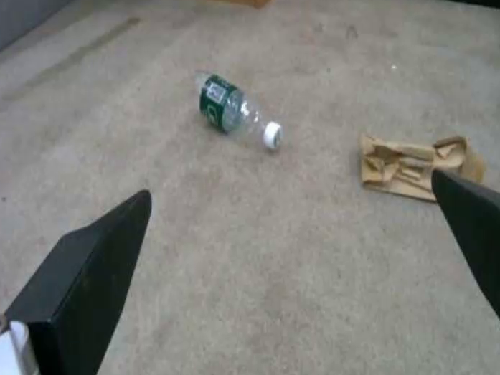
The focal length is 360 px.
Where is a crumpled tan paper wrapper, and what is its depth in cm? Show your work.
Location: (415, 166)
Edge pixels: (360, 169), (484, 169)
Span in the image = 484 - 360 = 124 px
Actual span ≈ 17.3 cm
Distance = focal length × actual span / span in the image = 360 × 17.3 / 124 = 50.2 cm
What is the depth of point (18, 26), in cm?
87.3
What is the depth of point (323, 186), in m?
0.532
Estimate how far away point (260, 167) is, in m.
0.561
